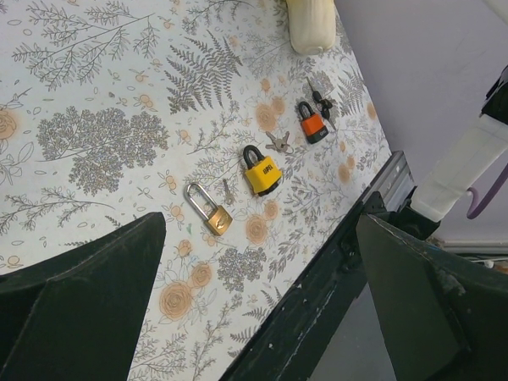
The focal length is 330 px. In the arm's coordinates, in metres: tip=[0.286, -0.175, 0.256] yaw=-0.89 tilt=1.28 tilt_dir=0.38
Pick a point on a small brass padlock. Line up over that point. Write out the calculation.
Small brass padlock: at (218, 220)
Going straight down, the gripper lands at: (86, 247)
Error right in the image ≈ 0.143 m
Error up in the image ≈ 0.043 m
Image right, in the arm's axes = (cos(yaw), sin(yaw)) = (cos(-0.89), sin(-0.89)) = (0.629, -0.777)
Image up, in the arm's axes = (-sin(yaw), cos(yaw)) = (0.777, 0.629)
Move = error right × image right + error up × image up = 0.143 × (0.629, -0.777) + 0.043 × (0.777, 0.629) = (0.123, -0.084) m
New position = tip + move = (0.286, -0.175) + (0.123, -0.084) = (0.409, -0.259) m
Length of the move = √(0.123² + (-0.084)²) = 0.149 m
Lined up already (within 0.02 m)? 0.149 ≥ 0.02, so no
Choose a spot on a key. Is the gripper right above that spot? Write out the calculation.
Key: at (230, 199)
Going straight down, the gripper lands at: (86, 247)
Error right in the image ≈ 0.168 m
Error up in the image ≈ 0.075 m
Image right, in the arm's axes = (cos(yaw), sin(yaw)) = (cos(-0.89), sin(-0.89)) = (0.629, -0.777)
Image up, in the arm's axes = (-sin(yaw), cos(yaw)) = (0.777, 0.629)
Move = error right × image right + error up × image up = 0.168 × (0.629, -0.777) + 0.075 × (0.777, 0.629) = (0.164, -0.083) m
New position = tip + move = (0.286, -0.175) + (0.164, -0.083) = (0.450, -0.258) m
Length of the move = √(0.164² + (-0.083)²) = 0.184 m
Lined up (within 0.02 m)? 0.184 ≥ 0.02, so no
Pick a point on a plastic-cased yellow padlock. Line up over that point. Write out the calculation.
Plastic-cased yellow padlock: at (264, 175)
Going straight down, the gripper lands at: (86, 247)
Error right in the image ≈ 0.202 m
Error up in the image ≈ 0.109 m
Image right, in the arm's axes = (cos(yaw), sin(yaw)) = (cos(-0.89), sin(-0.89)) = (0.629, -0.777)
Image up, in the arm's axes = (-sin(yaw), cos(yaw)) = (0.777, 0.629)
Move = error right × image right + error up × image up = 0.202 × (0.629, -0.777) + 0.109 × (0.777, 0.629) = (0.212, -0.088) m
New position = tip + move = (0.286, -0.175) + (0.212, -0.088) = (0.498, -0.263) m
Length of the move = √(0.212² + (-0.088)²) = 0.230 m
Lined up already (within 0.02 m)? 0.230 ≥ 0.02, so no
